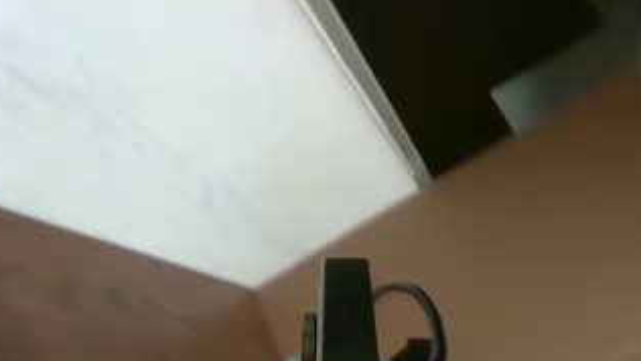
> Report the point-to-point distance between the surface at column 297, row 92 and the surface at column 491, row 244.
Around 480 mm
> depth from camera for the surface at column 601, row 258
Around 984 mm
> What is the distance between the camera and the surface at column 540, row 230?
Around 1032 mm
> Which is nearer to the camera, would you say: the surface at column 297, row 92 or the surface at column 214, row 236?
The surface at column 297, row 92
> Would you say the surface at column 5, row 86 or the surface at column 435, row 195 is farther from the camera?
The surface at column 435, row 195
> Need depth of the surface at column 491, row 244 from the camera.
Around 1055 mm
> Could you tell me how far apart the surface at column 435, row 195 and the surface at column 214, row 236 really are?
Around 390 mm
